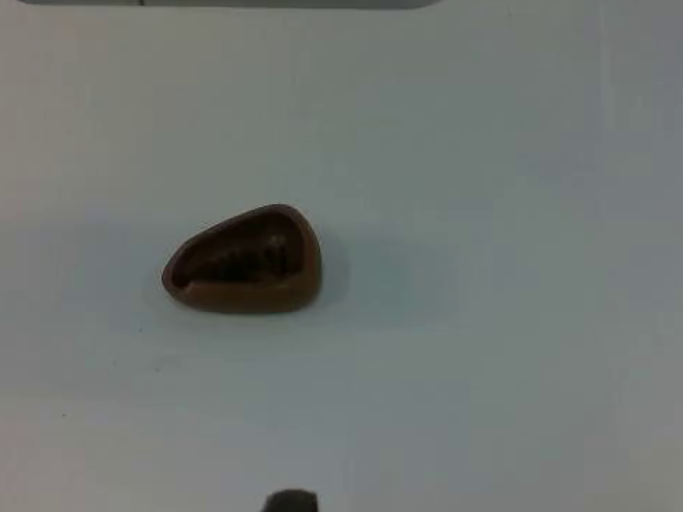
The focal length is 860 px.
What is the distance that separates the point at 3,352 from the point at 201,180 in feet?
0.568

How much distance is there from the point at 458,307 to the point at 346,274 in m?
0.072

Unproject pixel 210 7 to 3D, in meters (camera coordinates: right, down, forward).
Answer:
(-0.110, -0.208, 0.749)

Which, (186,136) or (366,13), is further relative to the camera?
(366,13)

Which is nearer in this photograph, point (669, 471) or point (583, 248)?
point (669, 471)

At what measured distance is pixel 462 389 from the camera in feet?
1.507

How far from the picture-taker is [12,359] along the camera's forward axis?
49.7 centimetres

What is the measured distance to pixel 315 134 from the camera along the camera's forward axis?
2.041 feet

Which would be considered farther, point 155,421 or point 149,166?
point 149,166

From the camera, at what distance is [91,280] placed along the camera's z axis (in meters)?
0.537

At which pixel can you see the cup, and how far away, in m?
(245, 263), 0.522 m

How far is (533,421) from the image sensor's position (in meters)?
0.441

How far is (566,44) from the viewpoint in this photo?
2.215 feet

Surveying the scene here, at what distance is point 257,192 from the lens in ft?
1.914

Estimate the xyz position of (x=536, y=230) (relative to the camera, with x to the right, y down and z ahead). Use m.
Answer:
(0.121, -0.016, 0.539)

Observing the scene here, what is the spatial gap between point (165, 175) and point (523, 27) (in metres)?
0.307

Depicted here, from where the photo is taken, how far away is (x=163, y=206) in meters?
0.580

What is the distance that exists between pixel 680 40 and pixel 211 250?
0.400m
